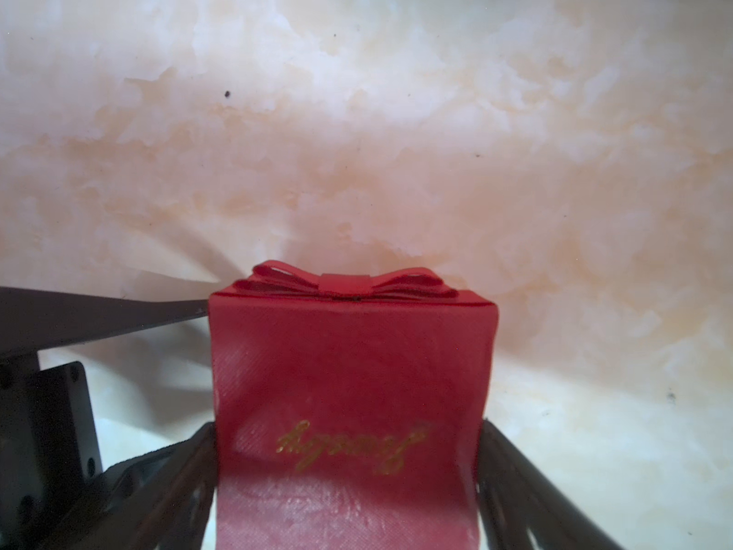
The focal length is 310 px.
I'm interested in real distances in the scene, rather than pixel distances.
Give me the direct distance from pixel [428, 56] to pixel [708, 361]. Round it.
6 inches or so.

Give me the direct distance from pixel [455, 55] to pixel [494, 415]. Round it.
6 inches or so.

Give me the direct distance from pixel [510, 210] to pixel [199, 190]. Round it.
6 inches or so.

How far is pixel [363, 160] from me, looking through this camera? Round it.
It's 5 inches away.

Quick one: depth of pixel [494, 415]? Round it.
6 inches from the camera.

How far into the scene is pixel [708, 361], counting from the camera? Round it.
5 inches from the camera.

Tell me the distance between the camera and pixel [510, 210]. Round it.
Roughly 5 inches.

